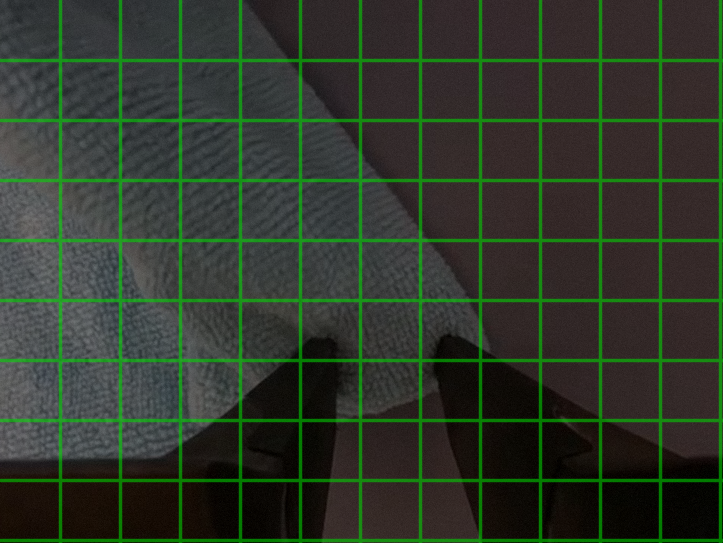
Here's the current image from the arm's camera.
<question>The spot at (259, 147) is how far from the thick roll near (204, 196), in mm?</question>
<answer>17 millimeters</answer>
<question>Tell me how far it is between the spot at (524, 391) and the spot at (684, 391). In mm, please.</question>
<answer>51 millimeters</answer>
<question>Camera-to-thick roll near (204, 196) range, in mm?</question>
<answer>102 millimeters</answer>
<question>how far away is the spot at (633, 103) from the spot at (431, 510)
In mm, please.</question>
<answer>103 millimeters</answer>
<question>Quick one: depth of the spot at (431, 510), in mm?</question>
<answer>112 millimeters</answer>
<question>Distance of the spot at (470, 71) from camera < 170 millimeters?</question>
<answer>yes</answer>
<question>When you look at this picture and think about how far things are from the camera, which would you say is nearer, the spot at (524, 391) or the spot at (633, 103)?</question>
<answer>the spot at (524, 391)</answer>
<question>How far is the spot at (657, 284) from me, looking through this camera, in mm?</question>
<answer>108 millimeters</answer>
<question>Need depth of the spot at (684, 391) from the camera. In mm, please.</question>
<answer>105 millimeters</answer>
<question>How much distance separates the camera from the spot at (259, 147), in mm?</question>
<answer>108 millimeters</answer>
